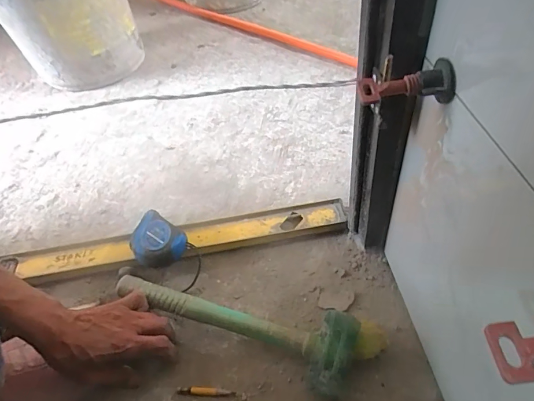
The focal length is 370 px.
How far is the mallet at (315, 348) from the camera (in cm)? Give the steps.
Opposite edges: (124, 269), (354, 361)
Real span ≈ 31.2 cm
Span in the image = √((354 − 124)² + (361 − 269)²) = 248 px
Distance = focal length × real span / span in the image = 370 × 31.2 / 248 = 46.5 cm
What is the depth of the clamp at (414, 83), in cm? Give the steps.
Opposite edges: (357, 81), (456, 81)
Real span ≈ 7.8 cm
Span in the image = 456 − 357 = 99 px
Distance = focal length × real span / span in the image = 370 × 7.8 / 99 = 29.2 cm
